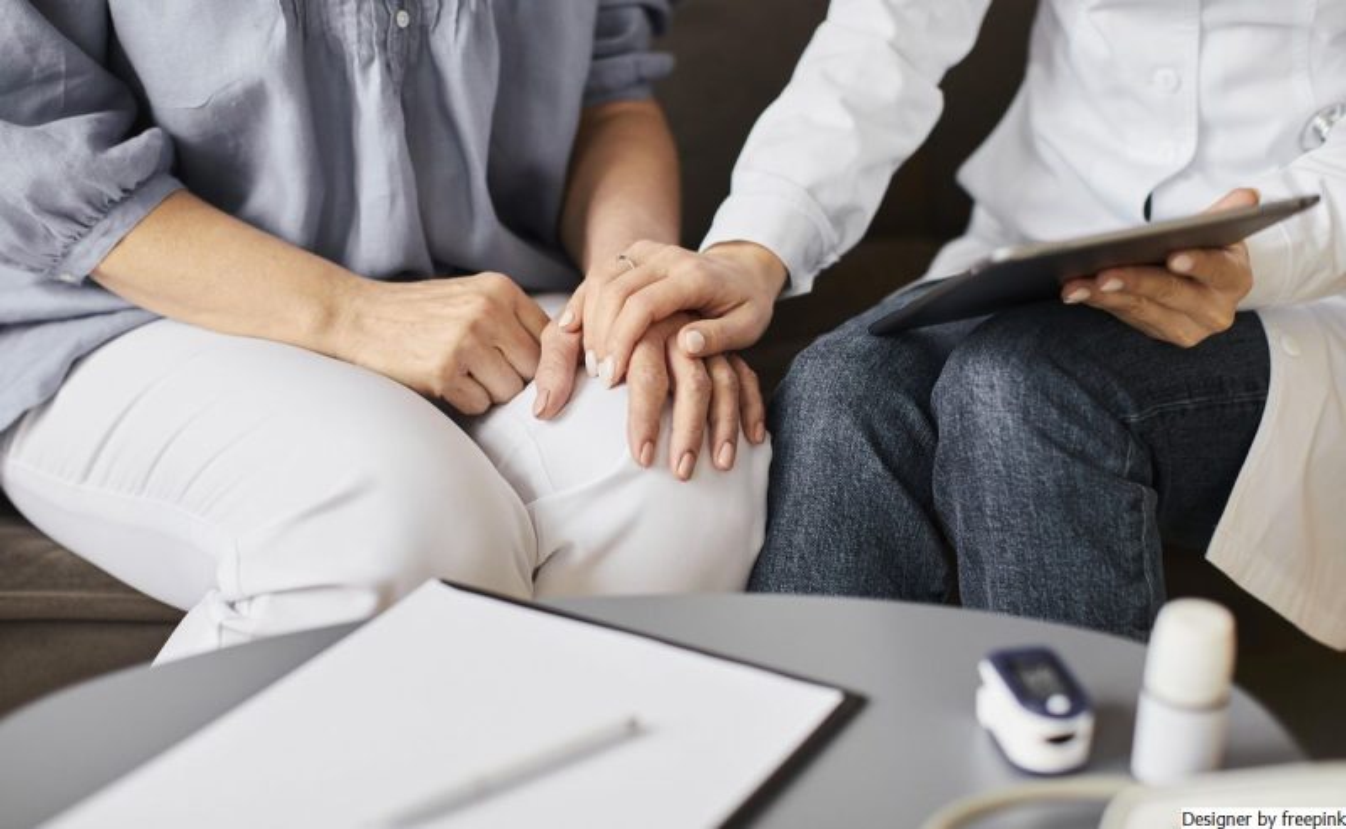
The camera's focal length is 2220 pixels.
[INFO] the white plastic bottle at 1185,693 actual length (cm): 7.5
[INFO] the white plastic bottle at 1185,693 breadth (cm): 3.5
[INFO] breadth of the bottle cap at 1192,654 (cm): 3.3
